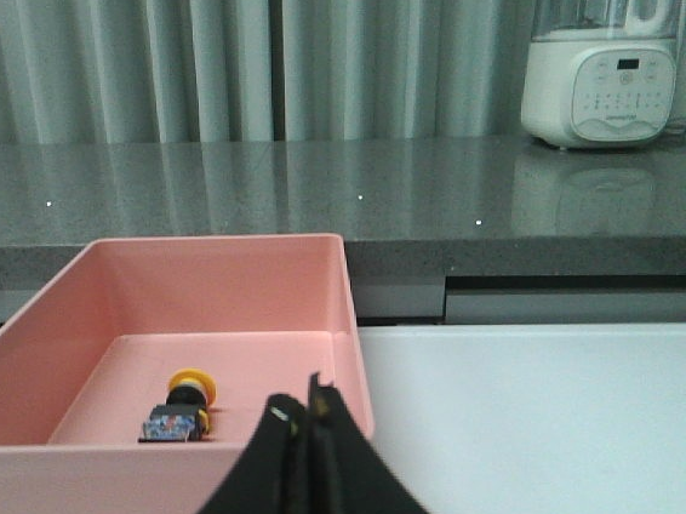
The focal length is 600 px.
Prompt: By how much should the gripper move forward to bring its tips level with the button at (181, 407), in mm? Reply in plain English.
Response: The remaining forward travel before the fingers are even with the button at (181, 407) is 268 millimetres.

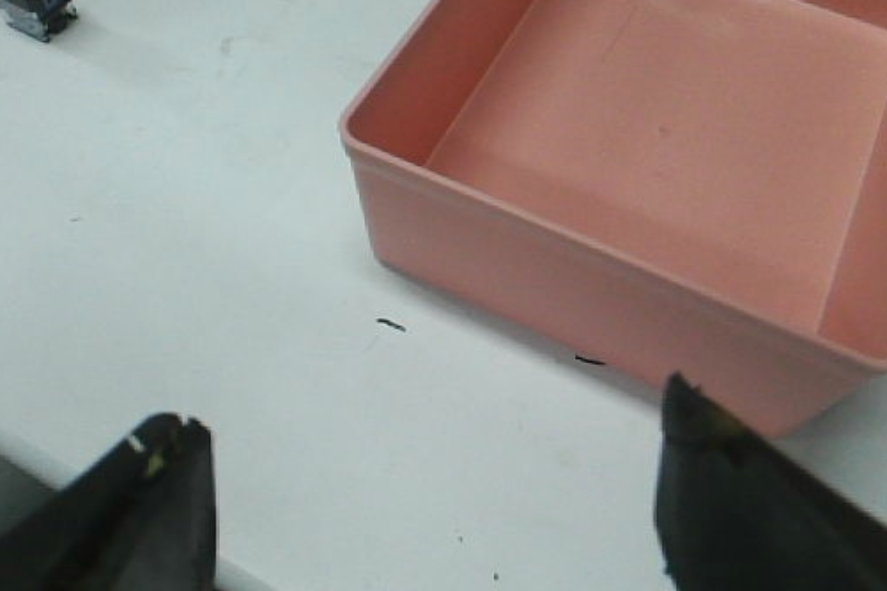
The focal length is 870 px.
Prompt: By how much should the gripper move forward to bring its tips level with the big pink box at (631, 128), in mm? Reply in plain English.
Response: The remaining forward travel before the fingers are even with the big pink box at (631, 128) is 392 millimetres.

